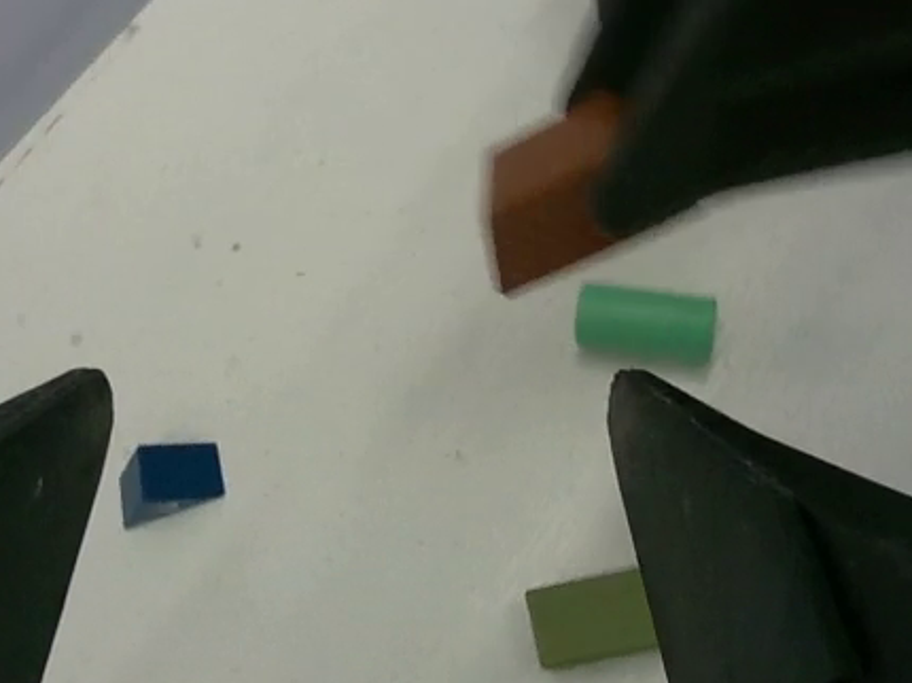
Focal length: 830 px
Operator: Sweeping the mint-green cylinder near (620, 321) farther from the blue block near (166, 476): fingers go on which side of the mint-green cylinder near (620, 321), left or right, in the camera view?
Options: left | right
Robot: left
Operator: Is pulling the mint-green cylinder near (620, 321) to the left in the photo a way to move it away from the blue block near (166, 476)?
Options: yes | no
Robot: no
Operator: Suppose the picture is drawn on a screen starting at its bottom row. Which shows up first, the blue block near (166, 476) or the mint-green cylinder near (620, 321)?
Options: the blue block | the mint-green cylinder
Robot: the blue block
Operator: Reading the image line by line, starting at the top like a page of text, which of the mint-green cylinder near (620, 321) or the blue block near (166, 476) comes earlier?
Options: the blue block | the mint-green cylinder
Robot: the mint-green cylinder
